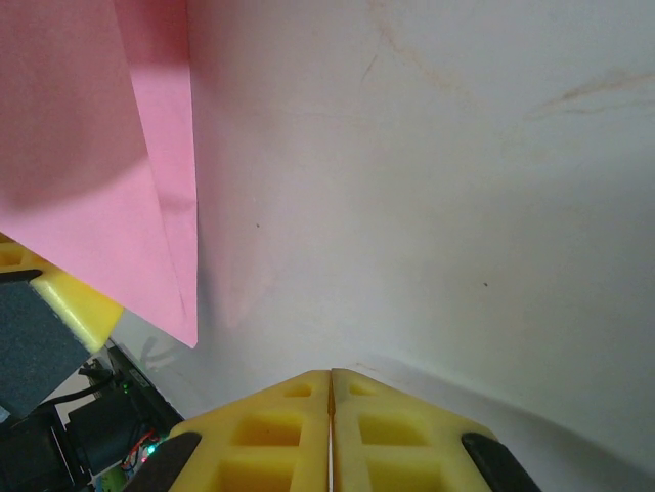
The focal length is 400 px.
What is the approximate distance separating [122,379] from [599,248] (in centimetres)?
47.6

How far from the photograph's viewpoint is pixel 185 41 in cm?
13.7

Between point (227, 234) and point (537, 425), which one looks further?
point (227, 234)

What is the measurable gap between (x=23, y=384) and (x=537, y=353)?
6.17 inches

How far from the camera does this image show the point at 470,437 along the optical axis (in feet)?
0.20

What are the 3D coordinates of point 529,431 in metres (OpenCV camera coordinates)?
(0.044, 0.040, 0.085)

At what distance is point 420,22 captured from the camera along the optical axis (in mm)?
75

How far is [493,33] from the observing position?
67mm

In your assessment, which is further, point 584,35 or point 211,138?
point 211,138

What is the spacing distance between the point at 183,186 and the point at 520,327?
0.13m

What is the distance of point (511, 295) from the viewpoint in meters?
0.08

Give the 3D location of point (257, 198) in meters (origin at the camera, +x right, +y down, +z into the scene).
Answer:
(-0.023, -0.016, 0.137)

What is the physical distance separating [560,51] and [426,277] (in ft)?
0.17

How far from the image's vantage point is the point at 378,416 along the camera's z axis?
0.07 meters

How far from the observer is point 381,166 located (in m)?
0.09

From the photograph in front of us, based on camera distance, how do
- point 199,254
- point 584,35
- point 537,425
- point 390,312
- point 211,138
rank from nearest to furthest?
point 584,35 < point 537,425 < point 390,312 < point 211,138 < point 199,254

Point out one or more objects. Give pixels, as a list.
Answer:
- paper plane (92,154)

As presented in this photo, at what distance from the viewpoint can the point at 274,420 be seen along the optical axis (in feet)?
0.24
